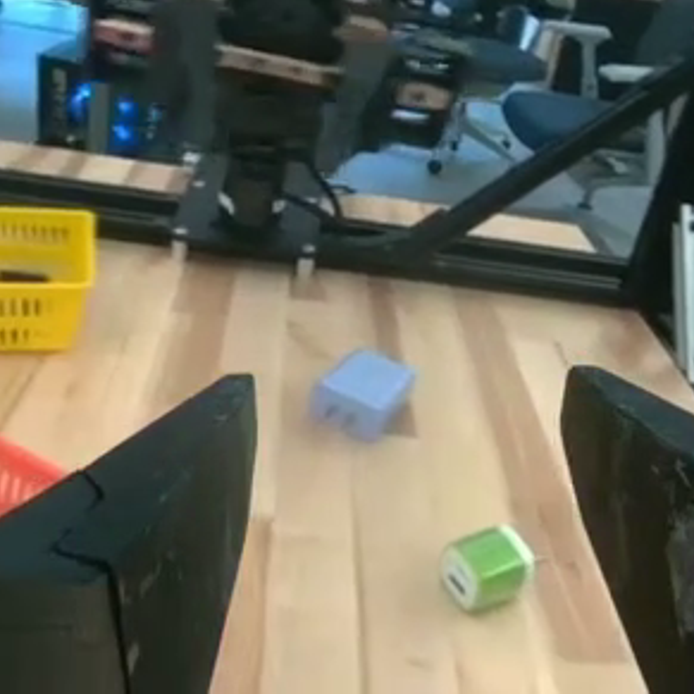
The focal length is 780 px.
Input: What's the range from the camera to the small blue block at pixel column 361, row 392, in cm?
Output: 47.8
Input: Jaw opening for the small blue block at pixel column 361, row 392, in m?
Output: 0.052
